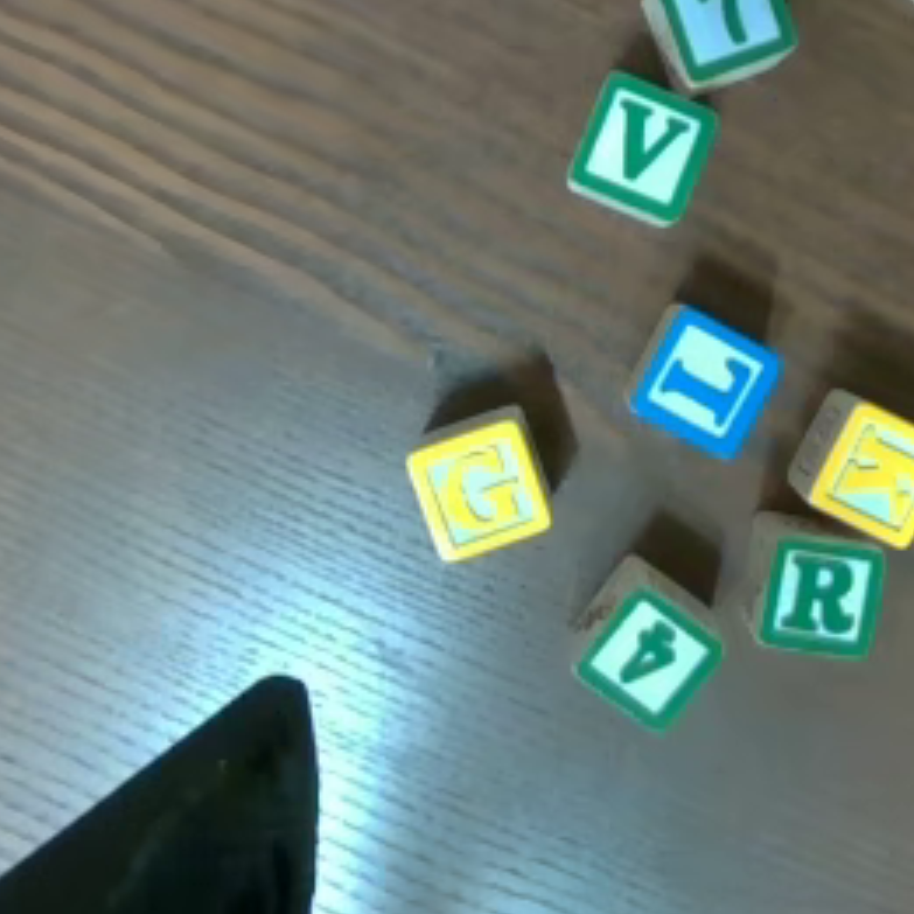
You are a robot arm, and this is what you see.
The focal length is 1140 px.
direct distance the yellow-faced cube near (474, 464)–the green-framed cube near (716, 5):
13.0 centimeters
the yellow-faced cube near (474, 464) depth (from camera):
28.9 centimeters
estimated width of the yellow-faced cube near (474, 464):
3.0 centimeters
